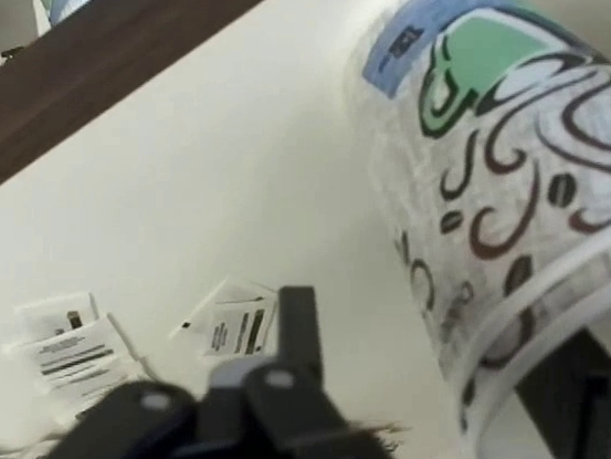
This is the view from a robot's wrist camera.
measured depth of the surface at <24, 216>: 24.3 centimeters
Distance (the paper cup at <549, 143>, the surface at <24, 216>): 15.4 centimeters
measured depth of the surface at <42, 70>: 25.3 centimeters
range to the paper cup at <549, 143>: 17.0 centimeters
